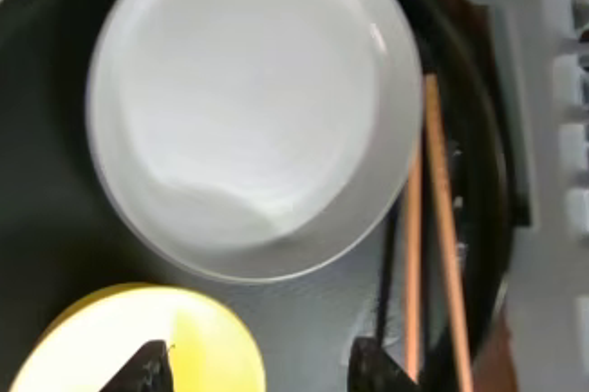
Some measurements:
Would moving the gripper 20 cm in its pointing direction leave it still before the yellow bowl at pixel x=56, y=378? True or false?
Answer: False.
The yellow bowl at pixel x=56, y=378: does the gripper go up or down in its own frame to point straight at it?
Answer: Down.
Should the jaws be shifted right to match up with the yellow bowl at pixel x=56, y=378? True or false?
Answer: False.
